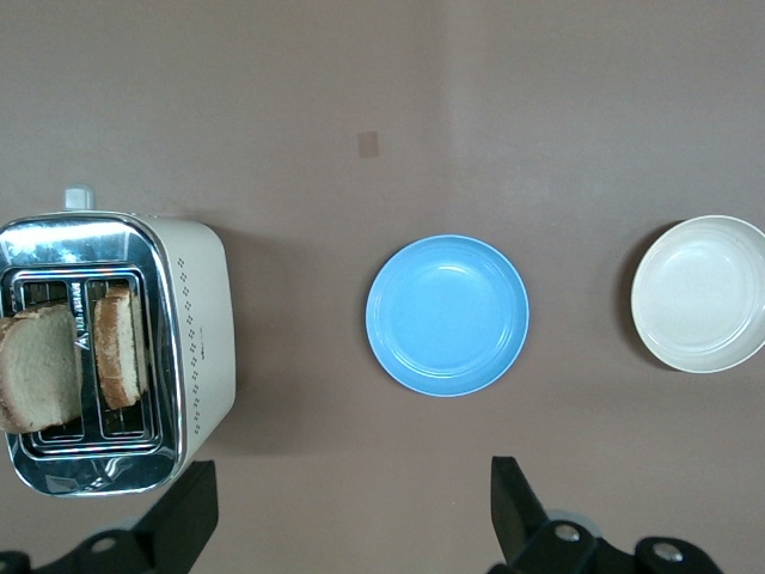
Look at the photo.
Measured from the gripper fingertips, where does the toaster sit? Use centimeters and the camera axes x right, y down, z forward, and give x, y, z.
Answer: (-24.5, -9.6, 21.6)
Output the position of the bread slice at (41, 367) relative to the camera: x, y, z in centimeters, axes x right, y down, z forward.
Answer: (-28.5, 6.2, 37.9)
